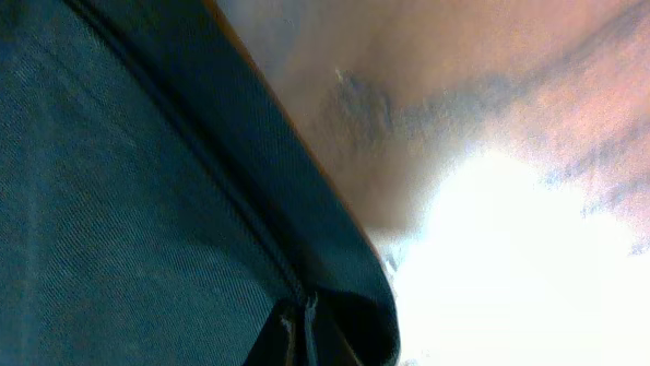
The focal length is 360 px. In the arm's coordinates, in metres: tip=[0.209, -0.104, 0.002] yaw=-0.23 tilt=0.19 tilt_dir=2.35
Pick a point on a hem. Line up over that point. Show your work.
Hem: at (306, 197)
Where the gripper would land: (305, 292)
Gap right in the image: about 0.000 m
Gap up in the image: about 0.031 m
Image right, in the arm's axes = (cos(yaw), sin(yaw)) = (cos(-0.23), sin(-0.23)) = (0.974, -0.228)
Image up, in the arm's axes = (-sin(yaw), cos(yaw)) = (0.228, 0.974)
Move = gap right * image right + gap up * image up = 0.000 * (0.974, -0.228) + 0.031 * (0.228, 0.974) = (0.007, 0.030) m
Goal = tip + move = (0.209, -0.104) + (0.007, 0.030) = (0.216, -0.074) m
Distance to move = sqrt(0.007^2 + 0.030^2) = 0.031 m
Lined up already (within 0.02 m)? 0.031 >= 0.02, so no
